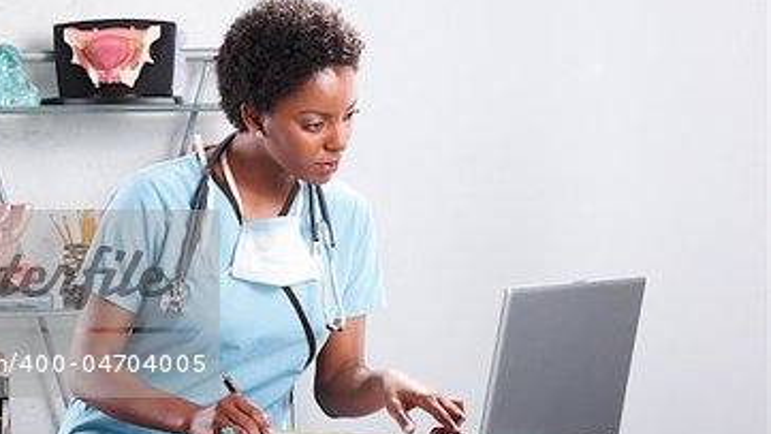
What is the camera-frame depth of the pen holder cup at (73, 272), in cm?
419.9
